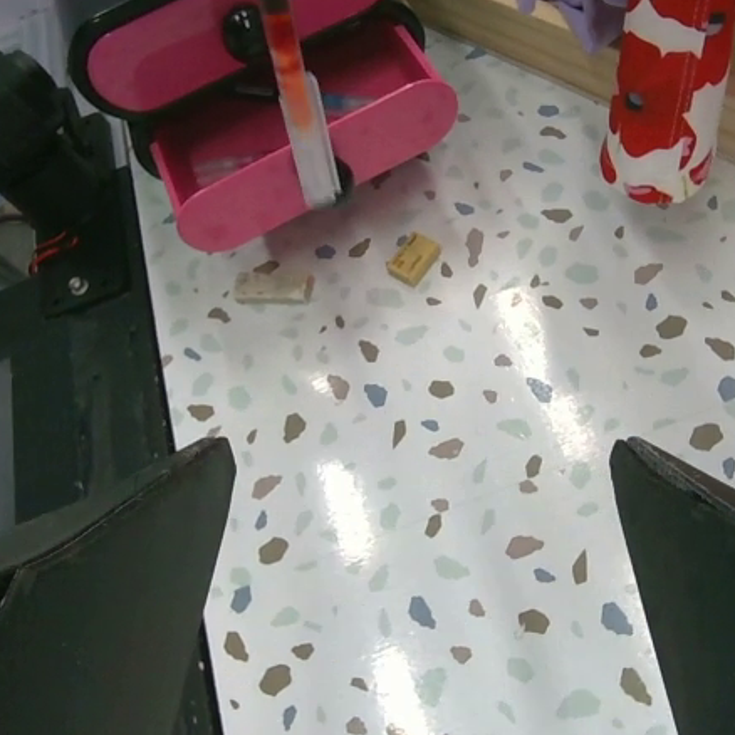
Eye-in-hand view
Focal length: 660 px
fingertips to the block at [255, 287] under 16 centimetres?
nope
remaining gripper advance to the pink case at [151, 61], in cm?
approximately 27.9 centimetres
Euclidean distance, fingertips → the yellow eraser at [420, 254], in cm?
approximately 31.0 centimetres
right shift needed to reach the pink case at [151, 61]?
nope
